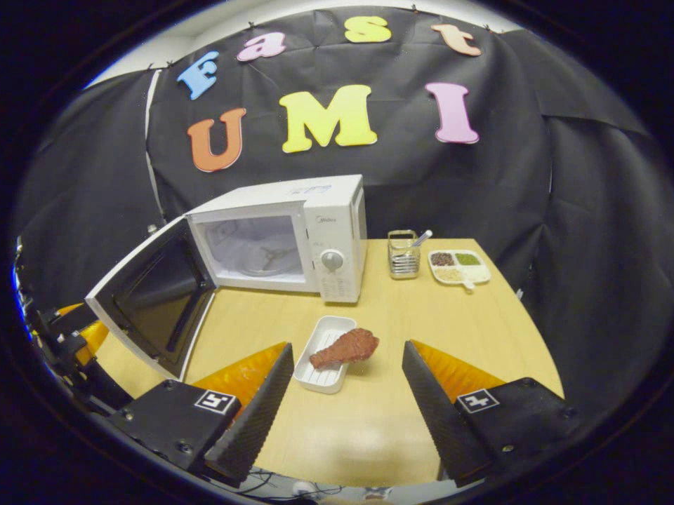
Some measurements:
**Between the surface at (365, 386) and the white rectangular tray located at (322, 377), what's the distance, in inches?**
The direct distance between the surface at (365, 386) and the white rectangular tray located at (322, 377) works out to 2.8 in.

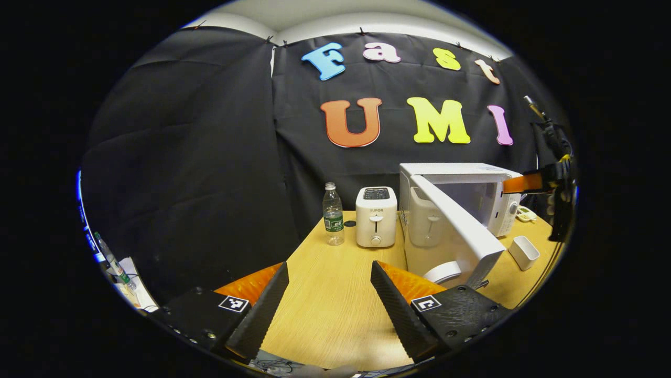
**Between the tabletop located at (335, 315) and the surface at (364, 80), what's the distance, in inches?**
The direct distance between the tabletop located at (335, 315) and the surface at (364, 80) works out to 41.3 in.

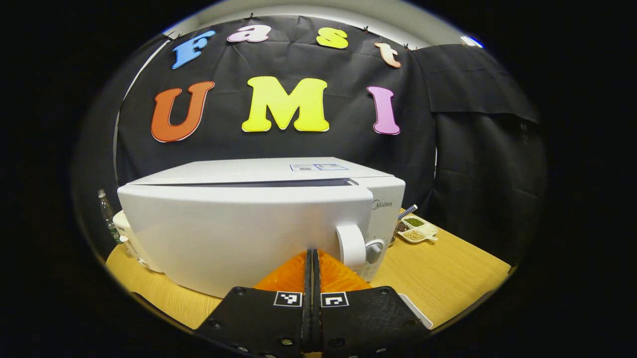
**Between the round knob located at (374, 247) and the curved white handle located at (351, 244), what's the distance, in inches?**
The direct distance between the round knob located at (374, 247) and the curved white handle located at (351, 244) works out to 2.7 in.

